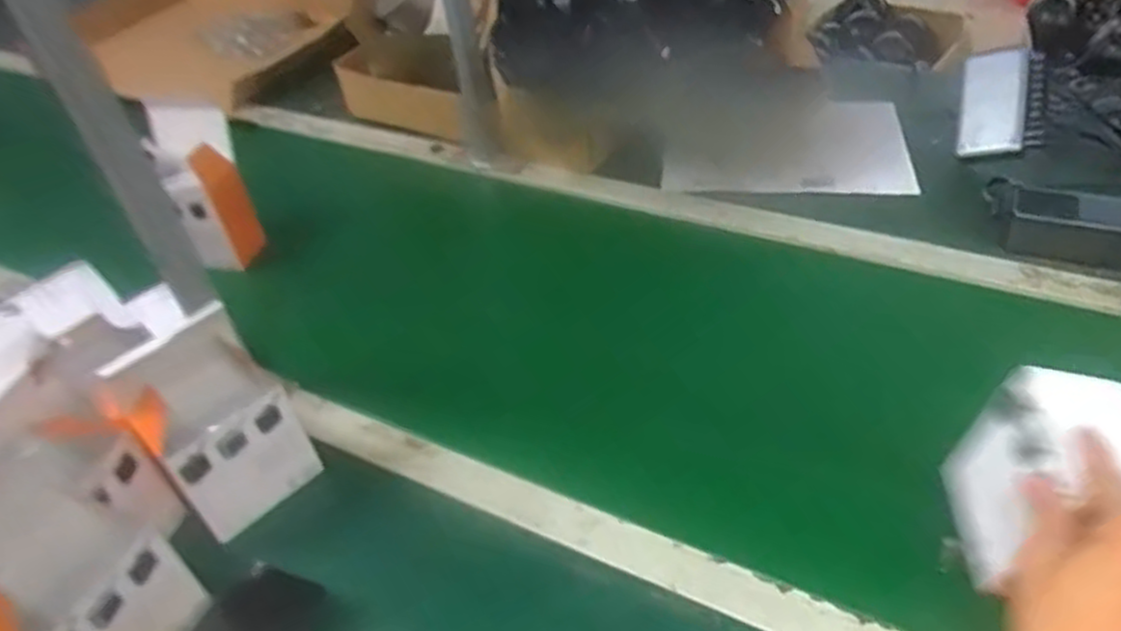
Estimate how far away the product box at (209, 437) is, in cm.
59.7
